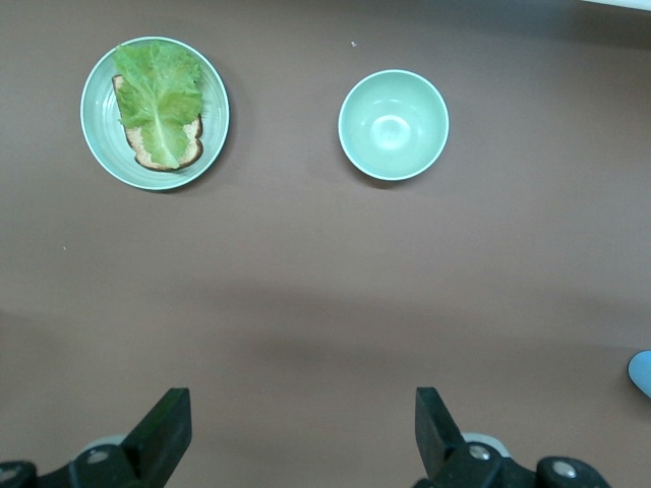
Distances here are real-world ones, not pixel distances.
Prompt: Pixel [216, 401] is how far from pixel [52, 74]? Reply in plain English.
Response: The segment joining pixel [52, 74] and pixel [216, 401] has a length of 51.5 centimeters.

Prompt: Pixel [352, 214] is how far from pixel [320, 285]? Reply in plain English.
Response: The segment joining pixel [320, 285] and pixel [352, 214] has a length of 10.9 centimeters.

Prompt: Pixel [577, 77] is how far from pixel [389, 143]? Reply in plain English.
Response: The segment joining pixel [389, 143] and pixel [577, 77] has a length of 26.8 centimeters.

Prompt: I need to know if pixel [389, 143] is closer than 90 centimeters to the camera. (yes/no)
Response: Yes.

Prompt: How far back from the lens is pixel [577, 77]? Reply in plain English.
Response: Along the camera's viewing axis, pixel [577, 77] is 52.3 centimeters out.

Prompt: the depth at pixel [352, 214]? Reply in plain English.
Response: The depth of pixel [352, 214] is 54.6 centimeters.

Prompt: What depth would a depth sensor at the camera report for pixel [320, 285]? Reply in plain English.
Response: From the viewpoint of this photo, pixel [320, 285] is 55.4 centimeters away.

